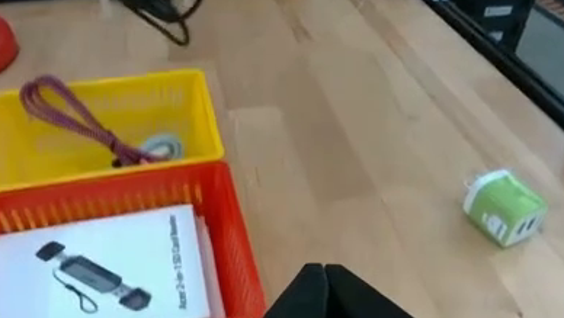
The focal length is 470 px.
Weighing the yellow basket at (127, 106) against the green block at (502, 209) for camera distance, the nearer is the green block.
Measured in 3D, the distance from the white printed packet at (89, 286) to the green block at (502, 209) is 24.9 cm.
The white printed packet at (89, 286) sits 23.2 cm from the camera.
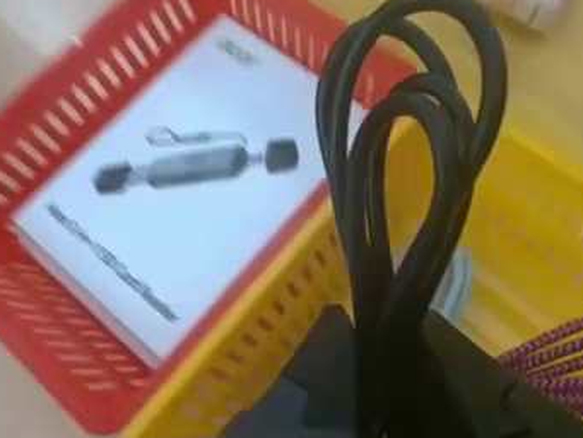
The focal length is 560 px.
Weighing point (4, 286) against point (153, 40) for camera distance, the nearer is point (4, 286).
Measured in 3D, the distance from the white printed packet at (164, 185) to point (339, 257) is 7.2 cm.
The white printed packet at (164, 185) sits 21.6 cm from the camera.
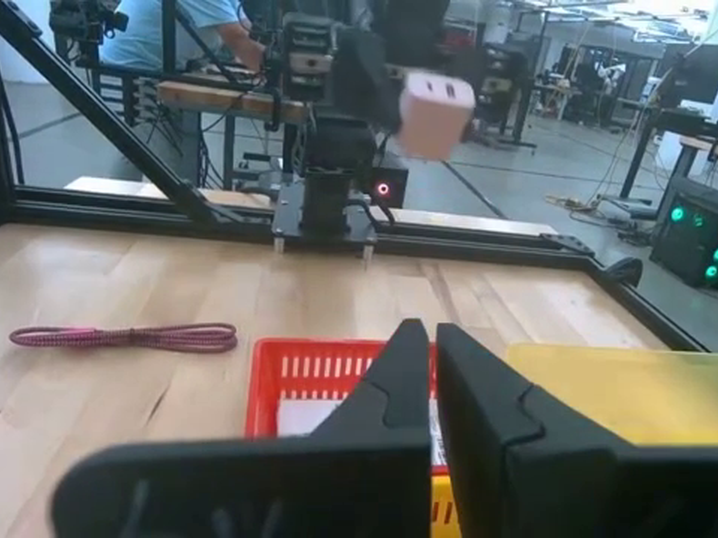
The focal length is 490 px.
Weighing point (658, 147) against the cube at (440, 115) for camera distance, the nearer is the cube at (440, 115).
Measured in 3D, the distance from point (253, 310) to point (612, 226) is 391.2 cm.
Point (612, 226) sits 372.9 cm from the camera.
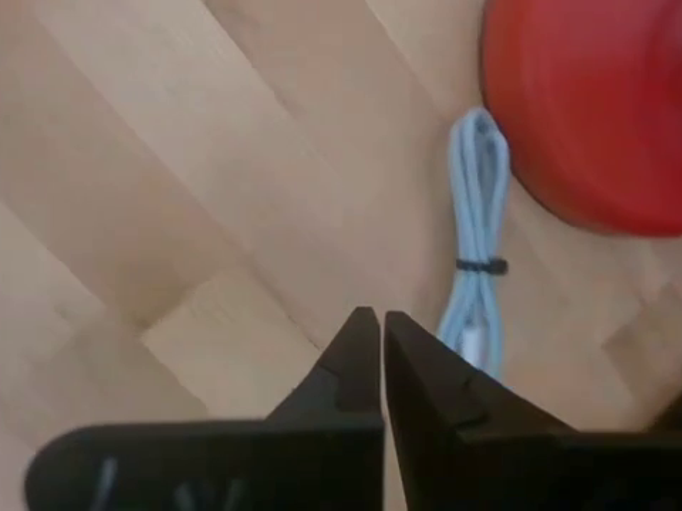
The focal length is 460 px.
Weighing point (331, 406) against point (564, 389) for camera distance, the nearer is point (331, 406).
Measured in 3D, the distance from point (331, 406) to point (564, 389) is 18.4 cm.
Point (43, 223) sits 15.2 cm from the camera.
